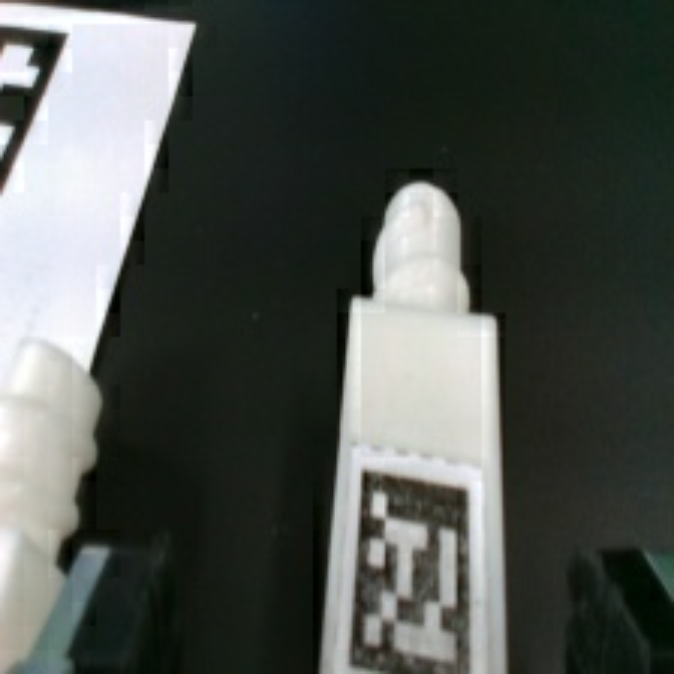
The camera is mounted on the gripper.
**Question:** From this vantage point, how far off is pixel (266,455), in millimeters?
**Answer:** The depth is 126 millimeters.

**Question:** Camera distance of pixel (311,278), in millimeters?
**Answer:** Somewhere near 144 millimeters.

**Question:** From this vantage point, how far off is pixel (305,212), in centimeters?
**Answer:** Around 15.3 centimeters.

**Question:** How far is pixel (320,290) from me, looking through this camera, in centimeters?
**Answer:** 14.3 centimeters or so.

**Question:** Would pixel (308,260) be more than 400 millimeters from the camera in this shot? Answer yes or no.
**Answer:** no

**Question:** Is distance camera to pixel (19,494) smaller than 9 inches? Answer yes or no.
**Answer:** yes

